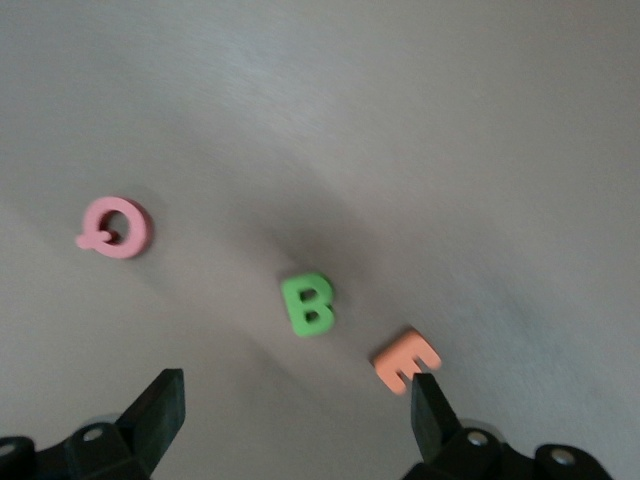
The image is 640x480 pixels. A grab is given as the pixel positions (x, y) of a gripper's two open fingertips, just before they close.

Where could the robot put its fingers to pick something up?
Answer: [[369, 388], [439, 326]]

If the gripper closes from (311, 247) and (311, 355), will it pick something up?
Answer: Yes

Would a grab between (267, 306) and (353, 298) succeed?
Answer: Yes

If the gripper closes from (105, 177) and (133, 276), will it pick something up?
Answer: Yes

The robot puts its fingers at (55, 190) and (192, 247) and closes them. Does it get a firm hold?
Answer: Yes

